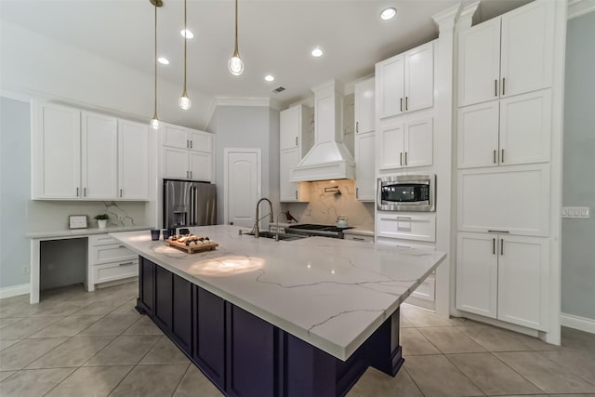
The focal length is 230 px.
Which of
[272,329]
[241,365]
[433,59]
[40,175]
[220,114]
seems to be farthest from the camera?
[220,114]

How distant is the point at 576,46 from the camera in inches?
87.2

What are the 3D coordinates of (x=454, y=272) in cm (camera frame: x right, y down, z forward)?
(163, 77, 241)

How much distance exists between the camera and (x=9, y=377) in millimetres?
1624

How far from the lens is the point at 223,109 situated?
4184 millimetres

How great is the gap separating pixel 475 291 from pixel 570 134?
1.78 metres

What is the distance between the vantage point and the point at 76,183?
10.4 ft

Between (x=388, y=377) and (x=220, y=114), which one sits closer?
(x=388, y=377)

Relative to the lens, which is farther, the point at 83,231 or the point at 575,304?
the point at 83,231

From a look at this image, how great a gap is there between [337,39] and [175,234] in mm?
2770

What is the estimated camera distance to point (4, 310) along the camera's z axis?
2.59 m

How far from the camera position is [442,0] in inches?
85.4

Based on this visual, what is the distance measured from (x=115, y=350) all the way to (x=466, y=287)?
3.26 m

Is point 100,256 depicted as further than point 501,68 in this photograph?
Yes

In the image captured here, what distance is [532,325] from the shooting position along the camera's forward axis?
2029mm

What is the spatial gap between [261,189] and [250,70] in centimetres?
190

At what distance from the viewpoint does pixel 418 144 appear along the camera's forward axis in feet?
8.52

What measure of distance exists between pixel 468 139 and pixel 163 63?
382 centimetres

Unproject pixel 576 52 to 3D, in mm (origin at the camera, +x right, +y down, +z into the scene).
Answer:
(2677, -1399, 2215)

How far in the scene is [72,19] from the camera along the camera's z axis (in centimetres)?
236

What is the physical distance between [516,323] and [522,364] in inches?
18.8

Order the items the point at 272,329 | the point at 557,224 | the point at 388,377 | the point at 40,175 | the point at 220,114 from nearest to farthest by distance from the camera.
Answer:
the point at 272,329, the point at 388,377, the point at 557,224, the point at 40,175, the point at 220,114

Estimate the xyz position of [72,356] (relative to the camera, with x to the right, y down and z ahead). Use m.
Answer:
(-1.79, 1.26, 1.84)
